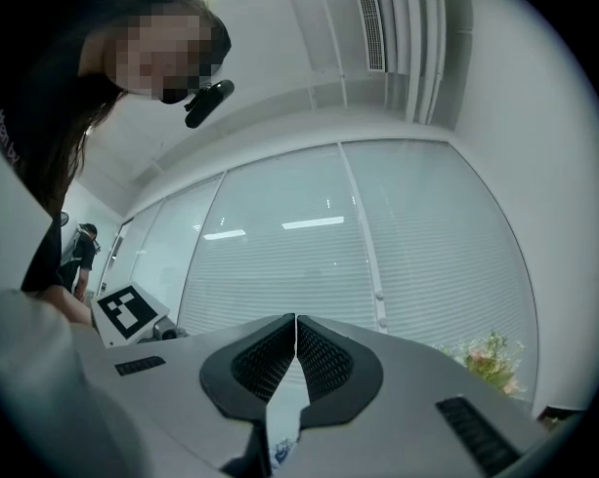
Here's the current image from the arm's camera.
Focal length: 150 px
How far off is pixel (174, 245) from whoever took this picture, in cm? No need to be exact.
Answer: 98 cm.
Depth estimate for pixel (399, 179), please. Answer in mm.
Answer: 783 mm.
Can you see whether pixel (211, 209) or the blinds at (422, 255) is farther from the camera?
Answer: Pixel (211, 209).
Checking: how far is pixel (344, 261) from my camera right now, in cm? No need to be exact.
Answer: 64 cm.
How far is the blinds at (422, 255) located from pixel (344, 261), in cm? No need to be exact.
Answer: 37 cm.
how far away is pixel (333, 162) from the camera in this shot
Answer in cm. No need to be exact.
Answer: 98 cm.
